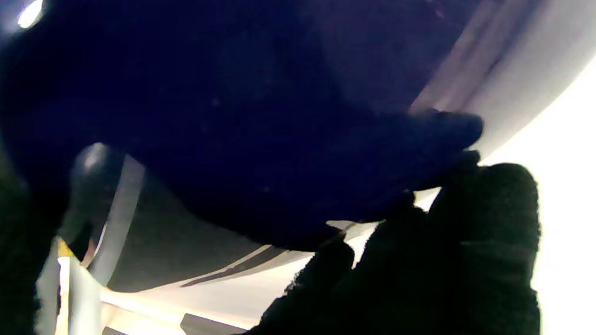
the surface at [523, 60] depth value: 94 millimetres
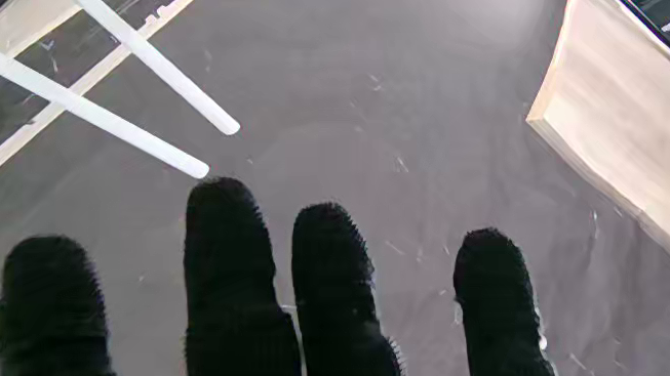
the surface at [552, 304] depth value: 737 millimetres
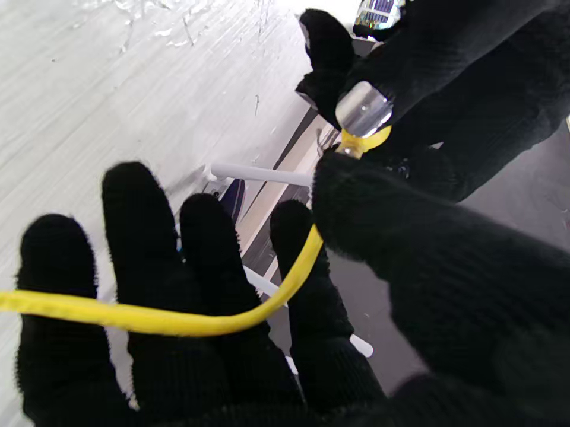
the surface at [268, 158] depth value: 541 millimetres
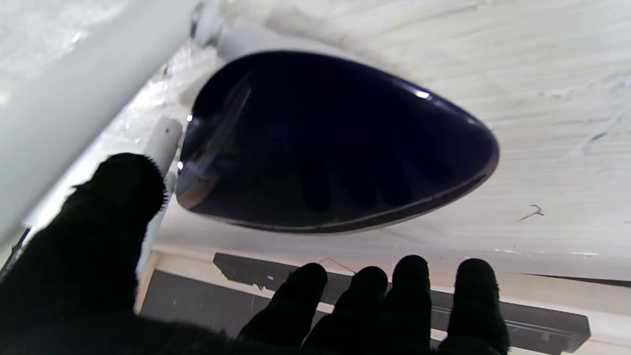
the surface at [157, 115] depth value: 147 millimetres
